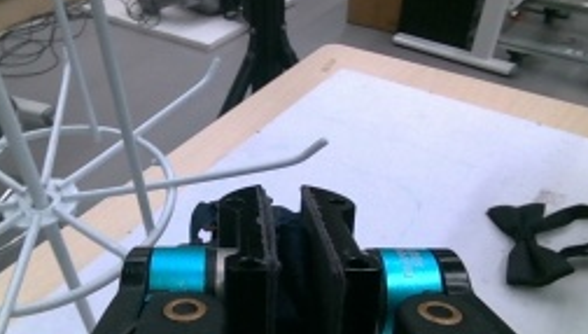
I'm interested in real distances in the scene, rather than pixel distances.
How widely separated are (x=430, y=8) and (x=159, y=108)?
3.896ft

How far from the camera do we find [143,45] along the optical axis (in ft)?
7.494

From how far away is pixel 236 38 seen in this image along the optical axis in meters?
2.338

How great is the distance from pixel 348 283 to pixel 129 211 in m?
0.438

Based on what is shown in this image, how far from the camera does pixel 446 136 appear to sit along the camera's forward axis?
1.938ft

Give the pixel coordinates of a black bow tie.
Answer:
[572, 241]

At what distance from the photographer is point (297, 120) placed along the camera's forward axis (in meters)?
0.609

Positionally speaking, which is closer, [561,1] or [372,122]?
[372,122]

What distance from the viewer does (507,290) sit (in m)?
0.415

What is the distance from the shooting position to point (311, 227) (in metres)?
0.099

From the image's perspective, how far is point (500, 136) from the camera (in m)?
0.594

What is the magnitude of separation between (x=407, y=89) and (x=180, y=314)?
0.639 metres

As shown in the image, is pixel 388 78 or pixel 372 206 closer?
pixel 372 206

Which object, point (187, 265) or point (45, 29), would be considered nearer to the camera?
point (187, 265)

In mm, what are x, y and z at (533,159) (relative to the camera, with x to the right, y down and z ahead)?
(247, -6, 561)

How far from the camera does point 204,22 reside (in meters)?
2.422

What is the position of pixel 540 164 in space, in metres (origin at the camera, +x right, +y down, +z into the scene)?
(0.251, -0.001, 0.554)

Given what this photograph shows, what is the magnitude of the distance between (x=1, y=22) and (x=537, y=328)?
2734 mm
